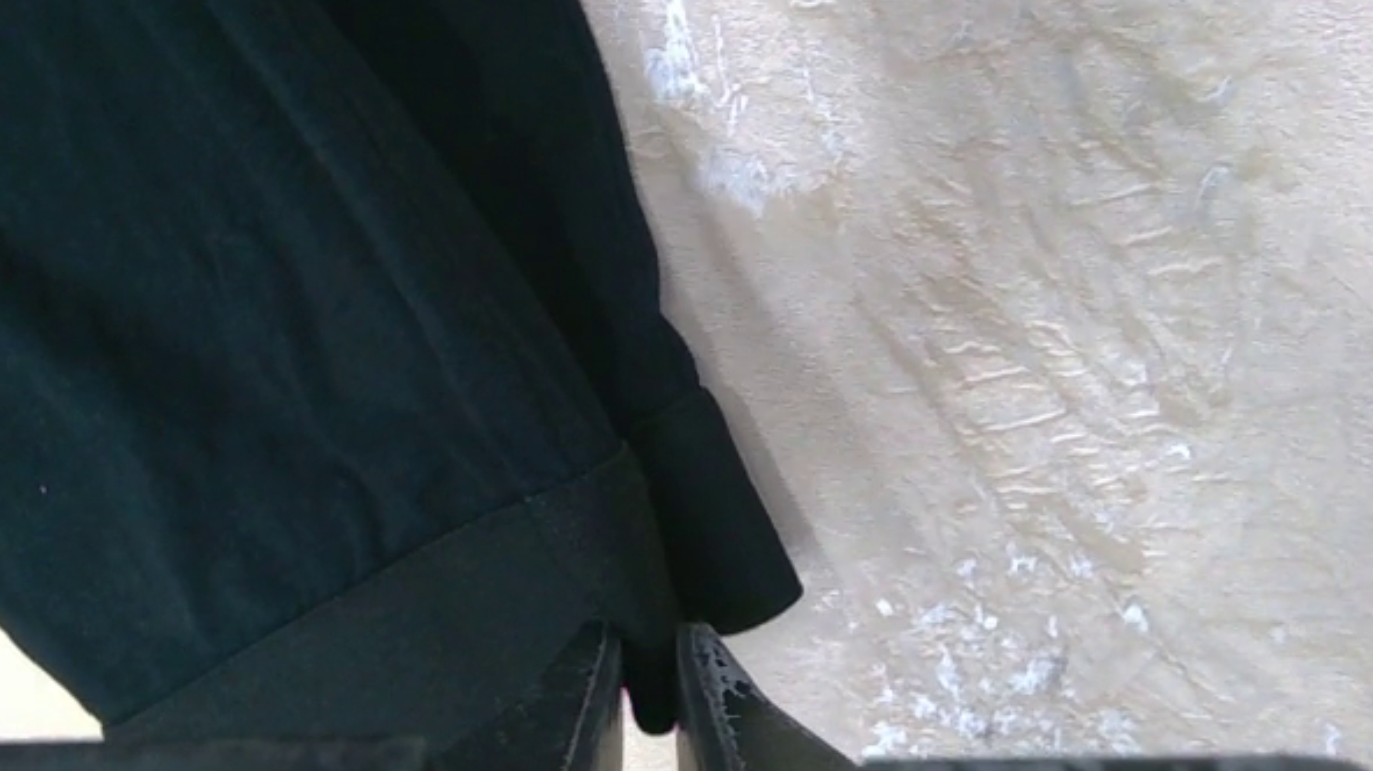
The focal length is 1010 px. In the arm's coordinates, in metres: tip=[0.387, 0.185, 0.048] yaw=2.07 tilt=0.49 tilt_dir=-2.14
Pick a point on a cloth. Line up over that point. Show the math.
Cloth: pixel (96, 212)
Going straight down, the gripper lands at: (695, 539)
Error right in the picture ≈ -0.116 m
Error up in the picture ≈ 0.053 m
Picture right, in the arm's axes = (cos(yaw), sin(yaw)) = (cos(2.07), sin(2.07)) = (-0.479, 0.878)
Picture up, in the arm's axes = (-sin(yaw), cos(yaw)) = (-0.878, -0.479)
Move = error right * picture right + error up * picture up = -0.116 * (-0.479, 0.878) + 0.053 * (-0.878, -0.479) = (0.009, -0.127) m
New position = tip + move = (0.387, 0.185) + (0.009, -0.127) = (0.396, 0.058) m
Length of the move = sqrt(0.009^2 + (-0.127)^2) = 0.127 m
Lined up before the move (within 0.02 m)? 0.127 >= 0.02, so no
